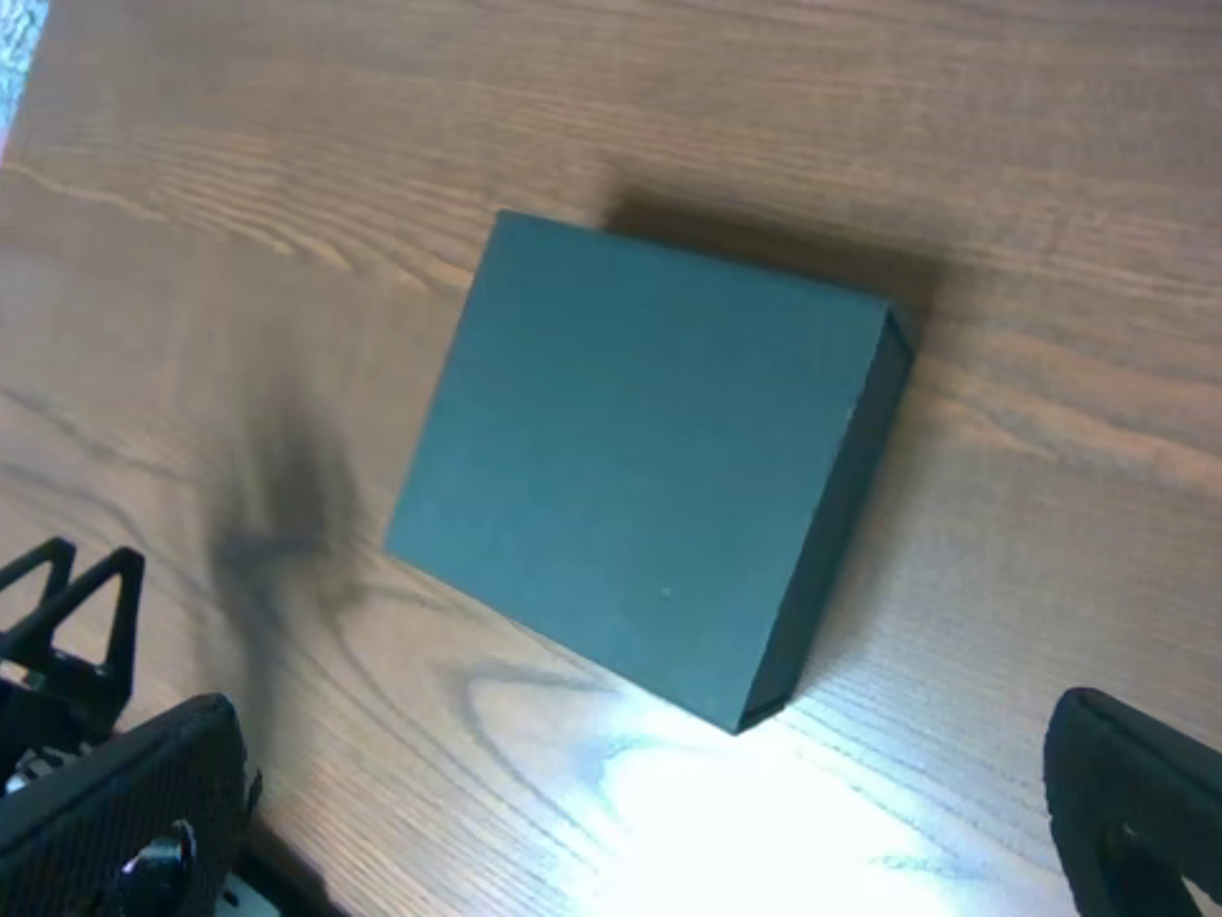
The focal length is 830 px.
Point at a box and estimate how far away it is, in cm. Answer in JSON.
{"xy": [658, 421], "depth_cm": 35.7}
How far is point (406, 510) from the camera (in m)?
0.41
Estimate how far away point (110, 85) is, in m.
0.73
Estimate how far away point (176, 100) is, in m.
0.69
